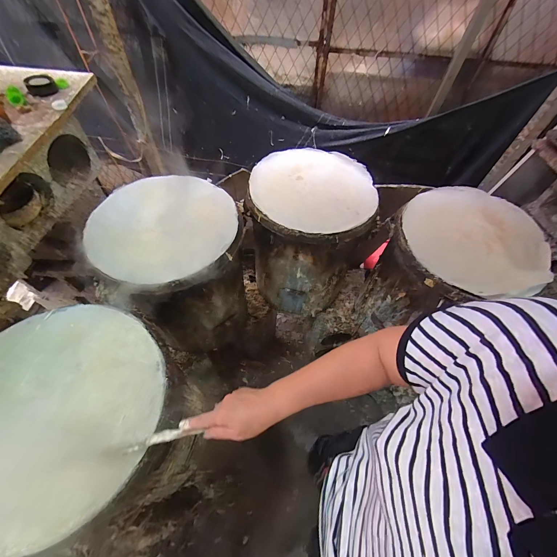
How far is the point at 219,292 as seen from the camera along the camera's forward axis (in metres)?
0.78

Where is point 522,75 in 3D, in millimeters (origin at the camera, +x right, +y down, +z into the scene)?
(1082, -900, 1225)

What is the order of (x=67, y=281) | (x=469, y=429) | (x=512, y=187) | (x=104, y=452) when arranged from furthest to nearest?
(x=67, y=281), (x=512, y=187), (x=104, y=452), (x=469, y=429)

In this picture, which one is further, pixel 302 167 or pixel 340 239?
pixel 302 167

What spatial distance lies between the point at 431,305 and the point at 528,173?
604 millimetres

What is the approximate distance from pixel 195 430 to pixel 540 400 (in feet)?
1.38

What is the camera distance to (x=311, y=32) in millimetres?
1203

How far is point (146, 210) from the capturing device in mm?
734

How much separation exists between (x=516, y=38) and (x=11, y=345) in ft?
6.40

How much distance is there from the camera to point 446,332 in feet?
0.96

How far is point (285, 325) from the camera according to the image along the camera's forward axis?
1.49m

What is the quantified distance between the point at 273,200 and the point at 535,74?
143.0 centimetres

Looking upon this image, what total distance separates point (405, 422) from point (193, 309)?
60.1 cm

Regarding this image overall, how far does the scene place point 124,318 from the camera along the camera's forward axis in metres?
0.56

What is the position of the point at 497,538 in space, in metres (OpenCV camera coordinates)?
(0.137, 0.163, 0.173)

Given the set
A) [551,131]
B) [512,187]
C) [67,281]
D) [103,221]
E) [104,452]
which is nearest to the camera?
[104,452]

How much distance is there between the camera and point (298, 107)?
4.280 ft

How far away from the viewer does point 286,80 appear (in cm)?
137.1

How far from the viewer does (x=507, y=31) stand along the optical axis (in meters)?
1.12

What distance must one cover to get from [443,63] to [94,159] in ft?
5.03

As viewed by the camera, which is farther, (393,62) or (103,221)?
(393,62)

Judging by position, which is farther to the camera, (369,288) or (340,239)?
(369,288)

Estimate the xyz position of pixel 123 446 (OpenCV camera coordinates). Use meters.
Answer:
(-0.243, 0.263, 0.434)
